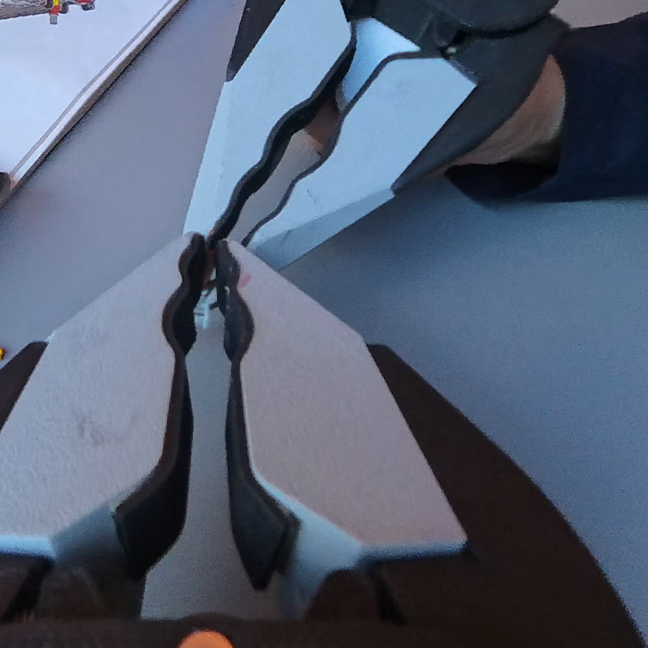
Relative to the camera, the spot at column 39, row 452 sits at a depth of 2.7 inches.
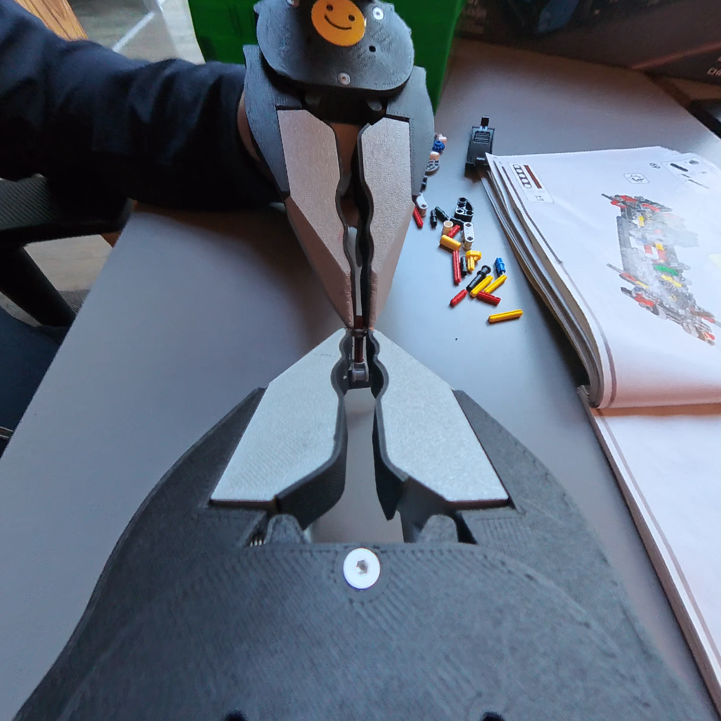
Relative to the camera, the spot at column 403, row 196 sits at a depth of 5.7 inches.
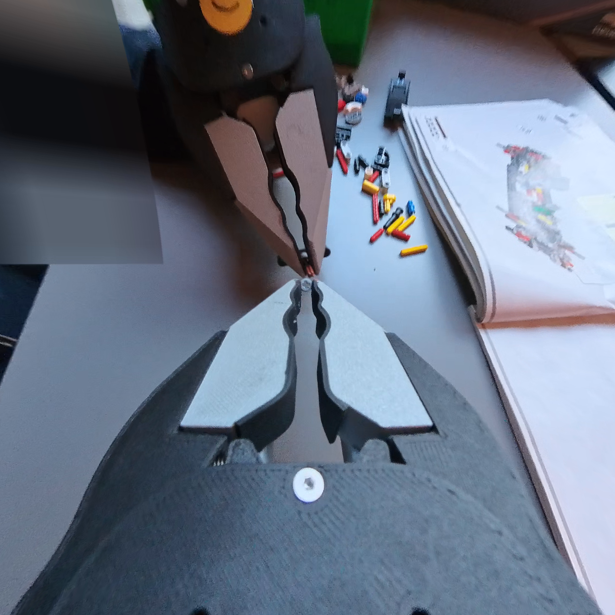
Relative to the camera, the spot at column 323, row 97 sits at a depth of 5.6 inches.
